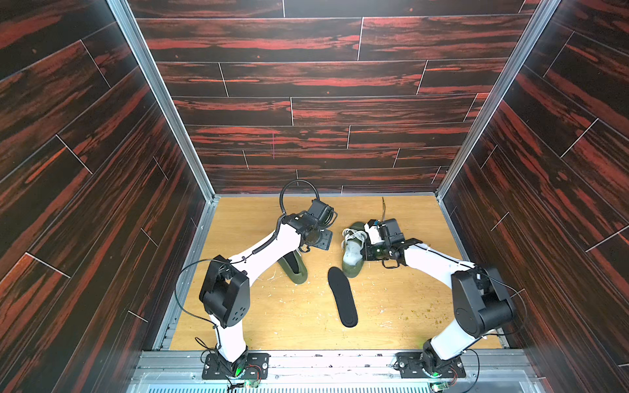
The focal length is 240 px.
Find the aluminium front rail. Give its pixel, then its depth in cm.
(160, 371), 74.1 cm
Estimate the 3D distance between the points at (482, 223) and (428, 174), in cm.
33.7
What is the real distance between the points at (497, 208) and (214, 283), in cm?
95.7
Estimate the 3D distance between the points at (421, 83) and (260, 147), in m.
0.65
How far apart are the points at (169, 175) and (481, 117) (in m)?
1.22
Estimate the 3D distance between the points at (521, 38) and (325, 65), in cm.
60.4
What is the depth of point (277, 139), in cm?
99.3
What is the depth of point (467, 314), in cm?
47.6
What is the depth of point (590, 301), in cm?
58.0
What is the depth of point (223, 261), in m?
0.49
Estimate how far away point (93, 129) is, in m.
0.61
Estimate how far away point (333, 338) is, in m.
0.81
